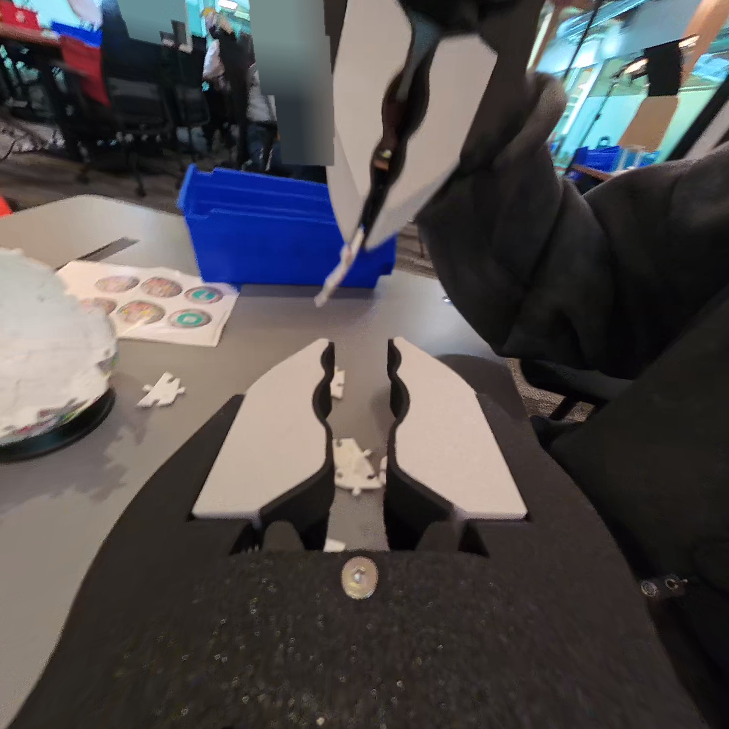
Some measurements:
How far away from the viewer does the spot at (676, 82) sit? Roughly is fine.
1.5 m.
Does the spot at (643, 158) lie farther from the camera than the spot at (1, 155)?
no
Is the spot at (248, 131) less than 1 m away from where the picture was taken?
no
